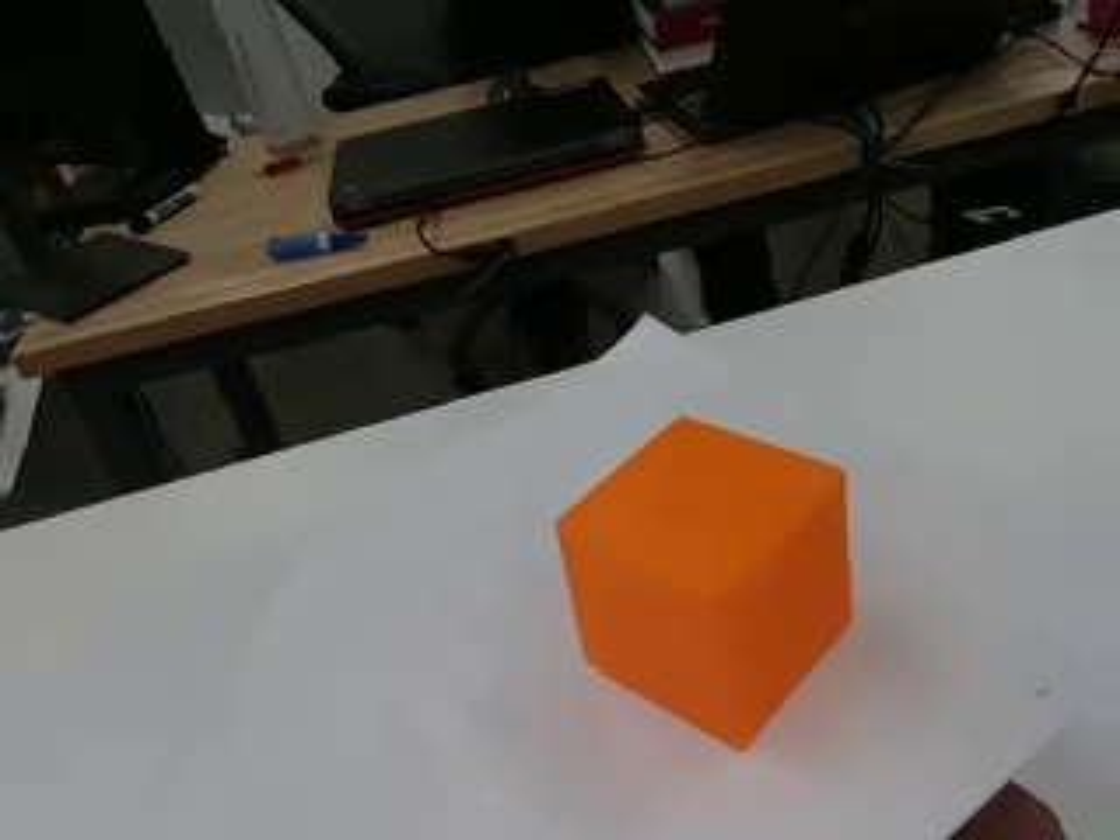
[INFO] gripper opening for the cube: 7.3 cm.
[INFO] measured distance the paper @ column 316, row 666 to the wooden desk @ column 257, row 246: 99.7 cm.
[INFO] lens-to-wooden desk distance: 122.2 cm.
[INFO] front-most of the paper, the cube: The cube.
